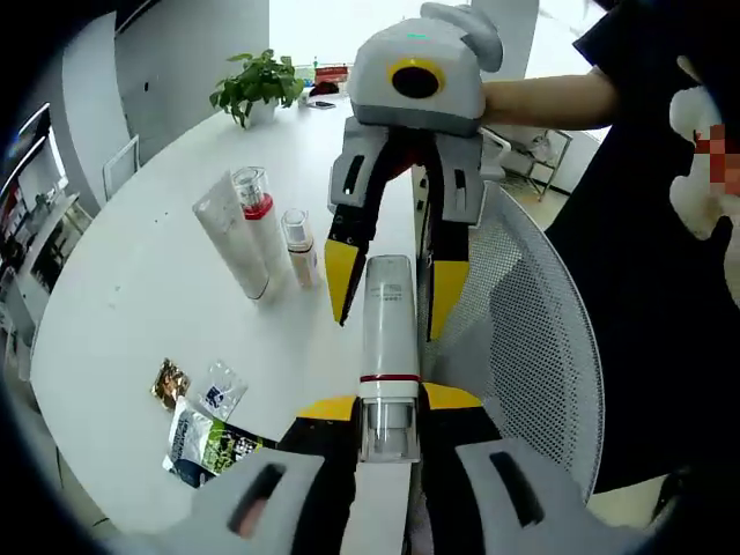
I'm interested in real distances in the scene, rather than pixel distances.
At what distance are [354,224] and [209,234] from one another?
0.484 feet

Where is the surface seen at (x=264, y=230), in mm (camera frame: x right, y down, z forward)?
(-132, -55, 265)

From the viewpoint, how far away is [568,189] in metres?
2.229

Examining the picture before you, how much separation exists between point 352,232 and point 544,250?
0.201 metres

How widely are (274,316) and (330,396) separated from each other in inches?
5.18

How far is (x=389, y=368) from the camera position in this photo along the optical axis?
10.7 centimetres

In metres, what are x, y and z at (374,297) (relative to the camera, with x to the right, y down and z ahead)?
(-0.001, 0.011, 0.136)

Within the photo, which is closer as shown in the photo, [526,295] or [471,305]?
[526,295]

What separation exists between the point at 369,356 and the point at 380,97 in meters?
0.136

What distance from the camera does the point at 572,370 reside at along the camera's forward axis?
15.0 centimetres

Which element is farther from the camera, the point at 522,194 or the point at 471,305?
the point at 522,194

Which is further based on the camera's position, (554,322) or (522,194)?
(522,194)

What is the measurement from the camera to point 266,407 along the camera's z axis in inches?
9.38

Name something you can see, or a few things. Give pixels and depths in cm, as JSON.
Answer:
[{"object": "red-capped bottle", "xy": [257, 226], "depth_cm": 25.3}, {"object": "potted plant", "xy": [260, 83], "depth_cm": 62.0}, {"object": "tall white bottle", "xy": [387, 335], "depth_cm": 11.7}, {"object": "small bottle", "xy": [298, 245], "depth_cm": 26.7}, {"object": "green packet", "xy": [208, 439], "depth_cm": 19.5}, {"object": "white tube", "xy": [231, 249], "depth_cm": 21.6}]

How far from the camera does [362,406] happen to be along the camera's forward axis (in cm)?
10.1

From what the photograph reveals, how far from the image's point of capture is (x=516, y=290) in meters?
0.239

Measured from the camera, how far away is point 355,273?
14.4 centimetres

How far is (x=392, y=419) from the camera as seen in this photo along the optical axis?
0.094m
